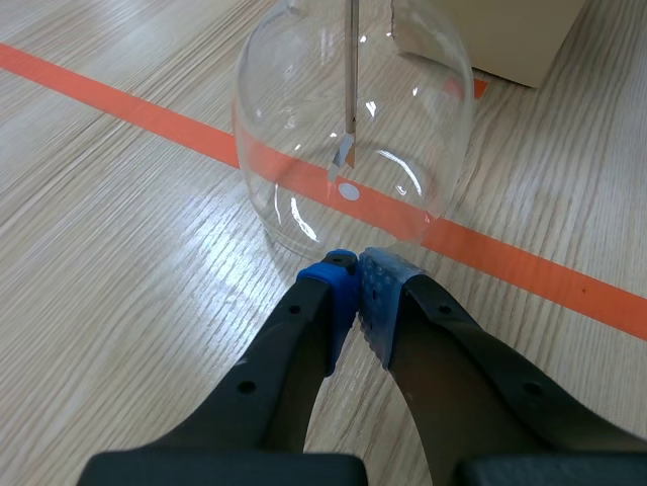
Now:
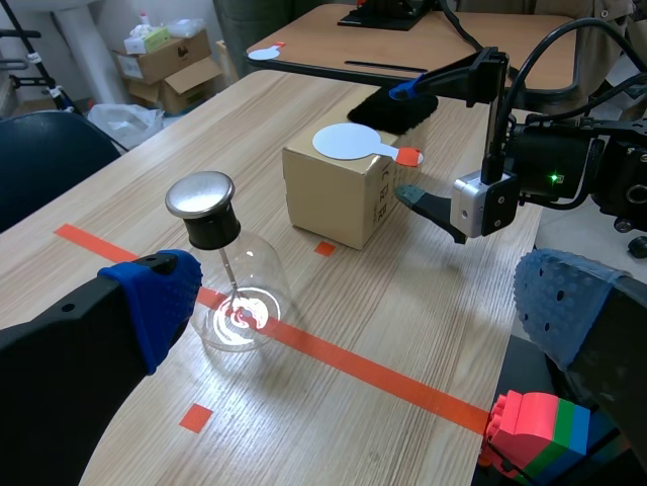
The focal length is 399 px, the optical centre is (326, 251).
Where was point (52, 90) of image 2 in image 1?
out of view
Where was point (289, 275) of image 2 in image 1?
[416, 128]
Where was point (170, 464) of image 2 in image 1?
out of view
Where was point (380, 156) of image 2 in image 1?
out of view
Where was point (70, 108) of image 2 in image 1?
out of view
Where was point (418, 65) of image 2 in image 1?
out of view
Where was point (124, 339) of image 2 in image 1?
on the gripper
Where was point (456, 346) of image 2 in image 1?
out of view
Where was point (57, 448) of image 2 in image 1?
on the gripper
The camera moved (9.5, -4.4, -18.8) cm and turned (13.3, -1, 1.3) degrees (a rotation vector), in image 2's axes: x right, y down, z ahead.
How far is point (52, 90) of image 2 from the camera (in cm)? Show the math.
Same point in image 1: out of view, so can't triangulate
Estimated depth ≈ 165.1 cm
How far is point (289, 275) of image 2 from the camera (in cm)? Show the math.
Same point in image 1: (416, 128)
Lens distortion: small
Corrected for the turn = (416, 128) rotated by (-13.3, 1, -1.3) degrees = (418, 222)
Shift in x = 418 − 289 = 129 px
Pixels from centre = 418 − 326 = 92 px
Depth = (focal length × move right − pixels from centre × move ahead) ÷ shift = (399 × 9.5 − 92 × (-18.8)) ÷ 129 = (3790.5 − (-1729.6)) ÷ 129 = 5520.1 ÷ 129 = 42.8 cm
